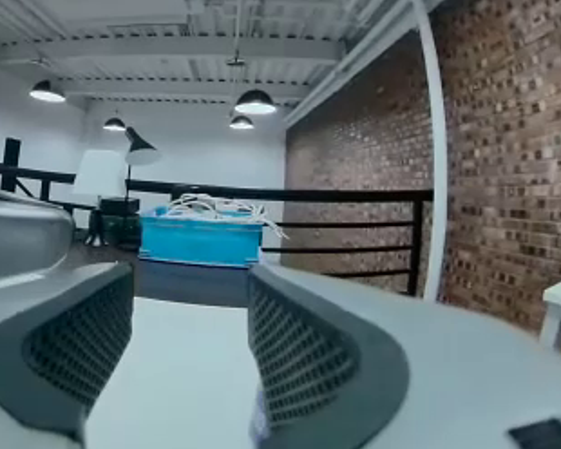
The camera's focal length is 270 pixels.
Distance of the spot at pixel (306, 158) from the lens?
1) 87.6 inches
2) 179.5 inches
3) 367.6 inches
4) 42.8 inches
2)
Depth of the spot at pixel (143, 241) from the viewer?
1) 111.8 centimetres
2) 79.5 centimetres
2)
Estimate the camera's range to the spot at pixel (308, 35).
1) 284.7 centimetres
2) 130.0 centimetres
1)
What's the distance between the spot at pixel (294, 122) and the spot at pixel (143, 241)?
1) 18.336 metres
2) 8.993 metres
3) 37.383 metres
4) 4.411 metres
4)
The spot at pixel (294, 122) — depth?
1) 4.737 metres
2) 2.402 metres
1)
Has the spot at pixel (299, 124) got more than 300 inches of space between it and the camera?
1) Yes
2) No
2)
